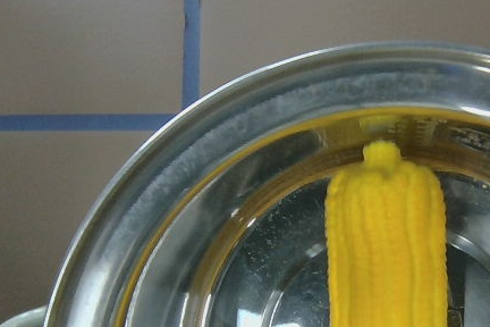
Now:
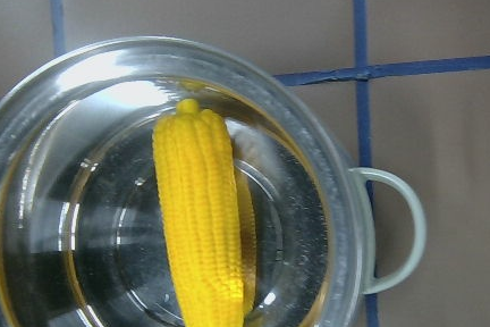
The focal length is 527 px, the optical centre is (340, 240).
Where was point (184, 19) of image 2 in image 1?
[364, 31]
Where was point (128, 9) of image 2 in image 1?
[284, 12]
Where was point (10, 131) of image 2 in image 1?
[145, 199]
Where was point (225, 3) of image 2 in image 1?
[426, 11]
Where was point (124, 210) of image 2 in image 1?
[270, 308]
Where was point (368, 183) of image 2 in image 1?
out of view
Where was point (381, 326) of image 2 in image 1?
out of view
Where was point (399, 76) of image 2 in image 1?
out of view
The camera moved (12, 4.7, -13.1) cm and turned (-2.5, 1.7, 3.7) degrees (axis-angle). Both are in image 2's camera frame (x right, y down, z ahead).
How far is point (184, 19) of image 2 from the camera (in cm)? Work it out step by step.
In image 1: (364, 31)
Lens distortion: small
Corrected for the turn = (364, 31) rotated by (2.5, -1.7, -3.7) degrees = (334, 3)
Parallax in x = 334 − 184 = 150 px
Pixels from centre = 334 − 340 = -6 px
Depth = (focal length × move right − pixels from centre × move ahead) / parallax = (527 × 12 − (-6) × (-13.1)) / 150 = (6324 − 78.6) / 150 = 6245.4 / 150 = 41.6 cm
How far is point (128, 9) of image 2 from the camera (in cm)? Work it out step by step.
In image 1: (284, 12)
Lens distortion: small
Corrected for the turn = (284, 12) rotated by (2.5, -1.7, -3.7) degrees = (251, -12)
Parallax in x = 251 − 128 = 123 px
Pixels from centre = 251 − 340 = -89 px
Depth = (focal length × move right − pixels from centre × move ahead) / parallax = (527 × 12 − (-89) × (-13.1)) / 123 = (6324 − 1165.9) / 123 = 5158.1 / 123 = 41.9 cm
